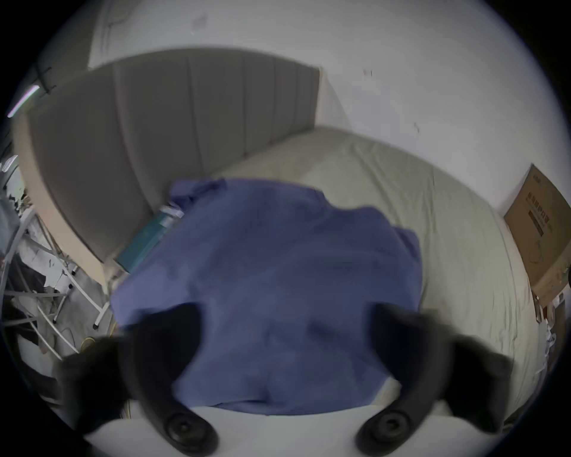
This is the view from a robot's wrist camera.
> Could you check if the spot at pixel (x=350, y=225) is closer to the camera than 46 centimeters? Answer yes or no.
yes
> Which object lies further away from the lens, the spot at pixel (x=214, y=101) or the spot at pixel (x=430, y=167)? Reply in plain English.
I think the spot at pixel (x=430, y=167).
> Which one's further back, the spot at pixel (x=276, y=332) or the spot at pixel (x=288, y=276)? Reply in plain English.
The spot at pixel (x=288, y=276) is more distant.
